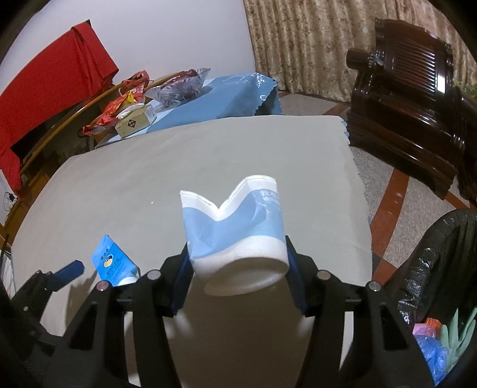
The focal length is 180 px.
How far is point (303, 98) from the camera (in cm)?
168.0
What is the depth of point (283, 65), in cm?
169.3
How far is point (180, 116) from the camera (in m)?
0.462
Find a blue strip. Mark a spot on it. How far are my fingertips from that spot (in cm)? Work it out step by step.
Where the fingertips would meet: pixel (241, 246), depth: about 12.9 cm
Blue strip: pixel (257, 216), depth: about 10.1 cm
Ahead = object depth - fingertip depth = 10.1 - 12.9 = -2.8 cm
Right of the fingertips: about 0.9 cm
Down from the fingertips: about -2.5 cm
Distance = sqrt(ahead^2 + right^2 + down^2) = sqrt((-2.8)^2 + 0.9^2 + (-2.5)^2) = 3.9 cm
